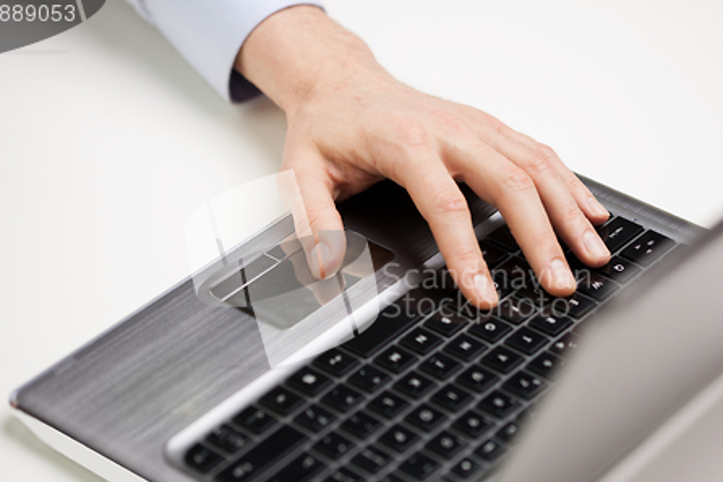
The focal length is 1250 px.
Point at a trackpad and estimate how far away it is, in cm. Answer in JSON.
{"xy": [295, 281], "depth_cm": 53.3}
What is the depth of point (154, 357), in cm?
49.9
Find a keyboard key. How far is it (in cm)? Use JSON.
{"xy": [260, 456], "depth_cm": 45.4}
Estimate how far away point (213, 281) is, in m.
0.533
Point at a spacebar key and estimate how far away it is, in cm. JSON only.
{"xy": [381, 330], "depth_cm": 50.4}
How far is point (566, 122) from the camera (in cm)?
67.8
